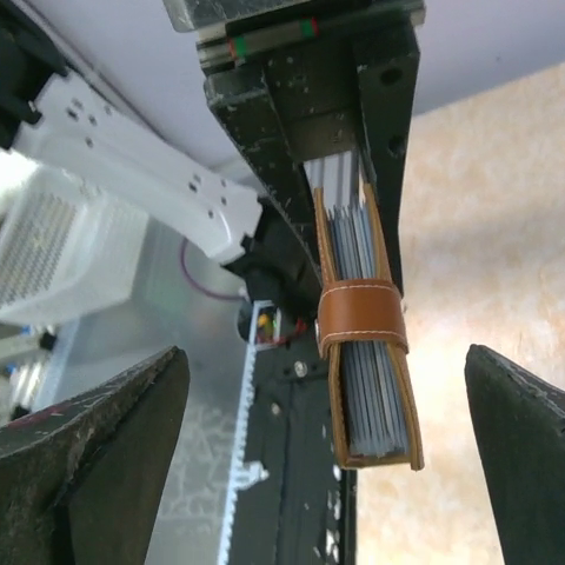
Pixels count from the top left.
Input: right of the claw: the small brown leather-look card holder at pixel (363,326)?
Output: yes
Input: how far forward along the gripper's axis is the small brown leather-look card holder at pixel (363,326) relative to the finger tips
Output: about 0.7 in
